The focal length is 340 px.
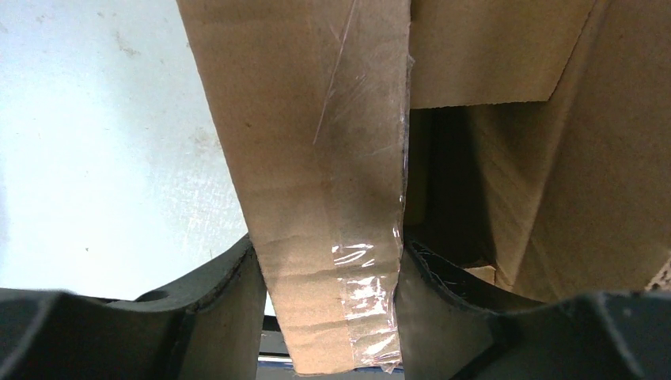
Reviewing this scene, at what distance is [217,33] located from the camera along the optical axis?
0.067 meters

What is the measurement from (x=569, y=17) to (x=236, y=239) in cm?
23.7

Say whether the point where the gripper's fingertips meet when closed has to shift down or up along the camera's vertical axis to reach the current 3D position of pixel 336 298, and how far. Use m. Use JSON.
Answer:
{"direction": "down", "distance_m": 0.021}

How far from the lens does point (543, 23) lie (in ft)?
0.284

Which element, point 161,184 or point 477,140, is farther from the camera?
point 161,184

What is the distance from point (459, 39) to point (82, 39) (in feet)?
0.595

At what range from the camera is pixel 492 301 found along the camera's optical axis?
0.068m

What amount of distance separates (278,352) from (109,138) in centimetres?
27.2

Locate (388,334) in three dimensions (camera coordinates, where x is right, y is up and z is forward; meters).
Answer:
(0.020, -0.057, 0.136)

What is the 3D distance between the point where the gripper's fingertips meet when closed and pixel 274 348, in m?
0.265

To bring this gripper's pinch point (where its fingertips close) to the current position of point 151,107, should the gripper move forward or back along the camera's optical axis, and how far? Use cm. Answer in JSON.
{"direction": "forward", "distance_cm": 4.3}

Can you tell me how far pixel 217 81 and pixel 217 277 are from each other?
4.8cm

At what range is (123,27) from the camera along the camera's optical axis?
0.168m

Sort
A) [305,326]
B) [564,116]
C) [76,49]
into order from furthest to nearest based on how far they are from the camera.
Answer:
1. [76,49]
2. [305,326]
3. [564,116]

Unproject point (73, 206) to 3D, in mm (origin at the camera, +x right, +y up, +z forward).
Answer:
(-173, -10, 220)

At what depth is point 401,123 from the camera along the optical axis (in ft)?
0.274

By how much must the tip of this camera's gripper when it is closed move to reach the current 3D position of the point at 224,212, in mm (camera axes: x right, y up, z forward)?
(-80, 2, 95)

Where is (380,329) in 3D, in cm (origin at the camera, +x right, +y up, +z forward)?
(1.7, -5.5, 13.4)

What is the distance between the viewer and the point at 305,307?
0.403 feet

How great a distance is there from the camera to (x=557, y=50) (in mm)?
90

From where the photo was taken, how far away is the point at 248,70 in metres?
0.073

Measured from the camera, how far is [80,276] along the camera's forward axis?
256 mm

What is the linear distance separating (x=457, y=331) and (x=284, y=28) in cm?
7.0

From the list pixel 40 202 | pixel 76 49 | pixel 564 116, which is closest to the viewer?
pixel 564 116

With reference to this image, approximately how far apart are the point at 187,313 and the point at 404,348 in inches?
3.22

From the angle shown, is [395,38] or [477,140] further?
[477,140]

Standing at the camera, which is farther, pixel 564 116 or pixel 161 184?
pixel 161 184
